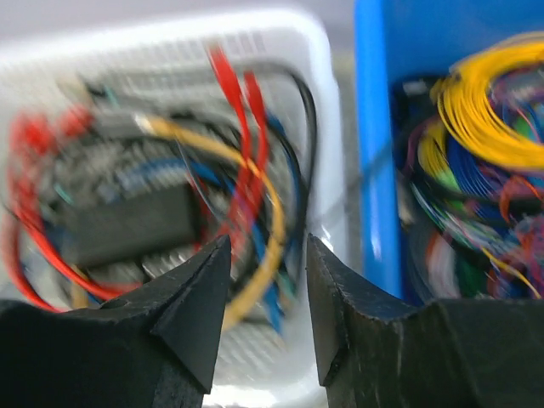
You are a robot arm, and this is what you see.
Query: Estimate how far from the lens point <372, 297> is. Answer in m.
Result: Somewhere near 0.080 meters.
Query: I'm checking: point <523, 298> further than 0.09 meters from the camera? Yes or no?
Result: yes
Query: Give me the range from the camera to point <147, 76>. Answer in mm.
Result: Depth: 282 millimeters.
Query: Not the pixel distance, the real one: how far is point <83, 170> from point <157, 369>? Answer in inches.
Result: I'd say 13.0 inches.
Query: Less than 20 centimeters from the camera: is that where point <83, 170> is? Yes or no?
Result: no
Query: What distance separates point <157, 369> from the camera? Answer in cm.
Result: Somewhere near 6.6 centimeters.
